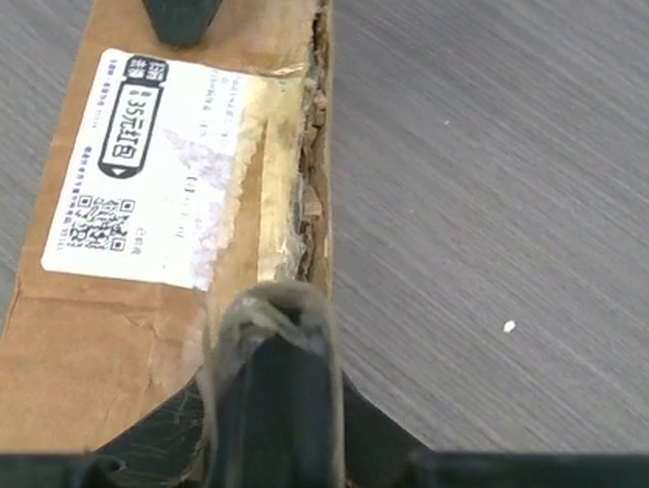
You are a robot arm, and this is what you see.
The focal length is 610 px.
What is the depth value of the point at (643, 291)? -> approximately 26.3 cm
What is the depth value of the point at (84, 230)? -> approximately 16.0 cm
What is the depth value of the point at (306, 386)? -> approximately 6.8 cm
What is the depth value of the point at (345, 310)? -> approximately 24.1 cm
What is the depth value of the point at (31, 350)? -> approximately 14.5 cm
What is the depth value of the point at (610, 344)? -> approximately 25.1 cm
